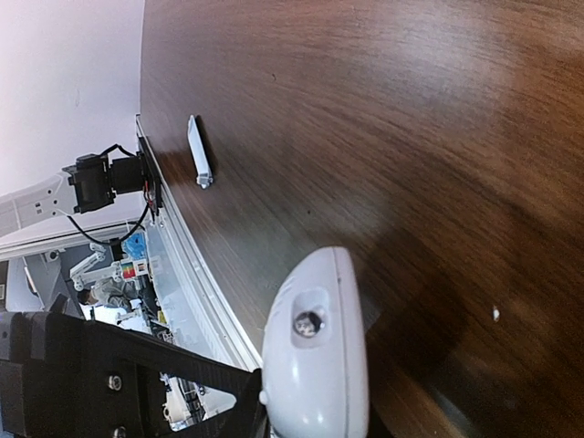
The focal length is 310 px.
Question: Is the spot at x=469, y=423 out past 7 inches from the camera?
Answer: Nope

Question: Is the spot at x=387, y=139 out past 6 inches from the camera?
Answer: Nope

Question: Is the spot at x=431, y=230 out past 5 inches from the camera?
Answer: Nope

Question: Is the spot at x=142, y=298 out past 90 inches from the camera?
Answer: Yep

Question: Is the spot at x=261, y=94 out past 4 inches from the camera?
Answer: Yep

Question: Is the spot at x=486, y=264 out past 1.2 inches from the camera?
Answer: Yep

